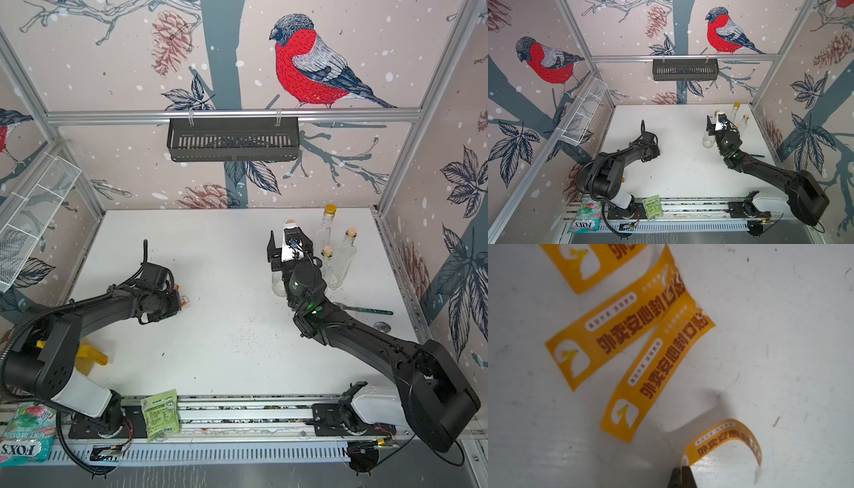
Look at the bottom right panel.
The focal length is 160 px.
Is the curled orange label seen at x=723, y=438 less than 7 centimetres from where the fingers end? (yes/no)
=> yes
